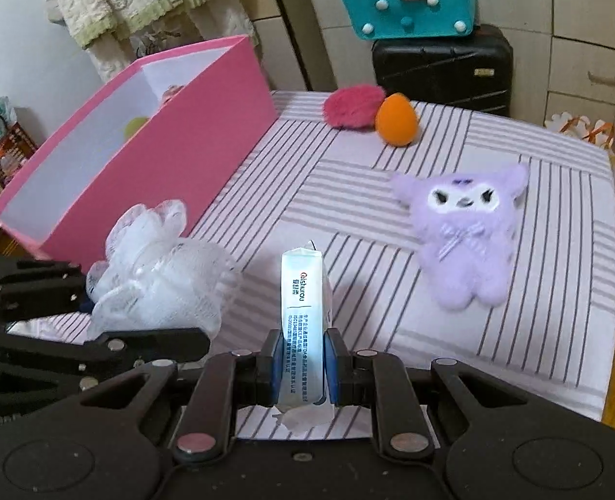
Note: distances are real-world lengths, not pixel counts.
A straight line from the spot at (x=14, y=113) to the spot at (x=133, y=285) would be 53.4 inches long.
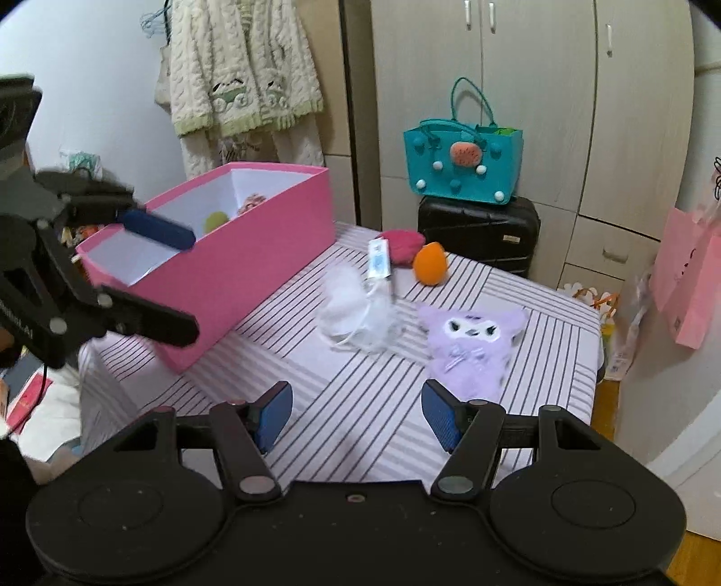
A straight line from the spot at (x=387, y=311) to the spot at (x=321, y=206) would be 7.1 inches long.
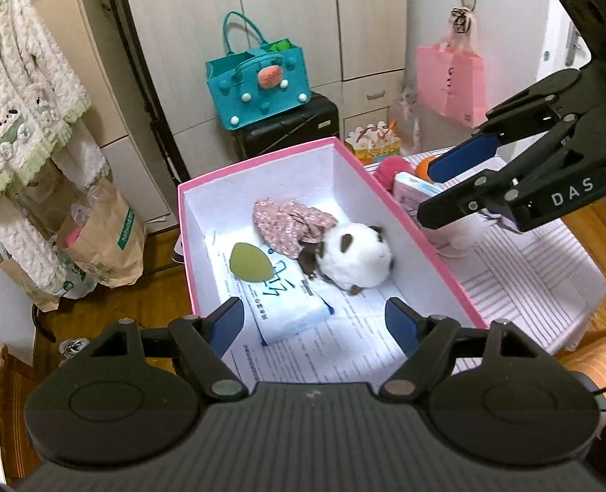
A straight line from the spot at (x=467, y=205) to the spot at (x=439, y=280) would be 4.6 inches long.
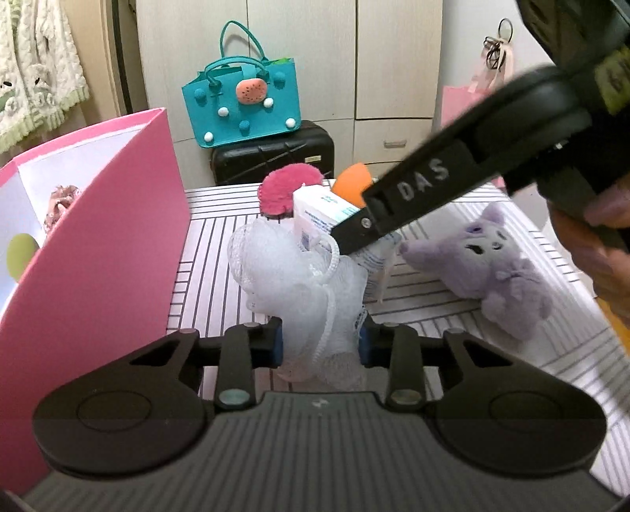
A straight line from the spot at (x=258, y=119) to the spot at (x=414, y=381) would be 29.8 inches long.
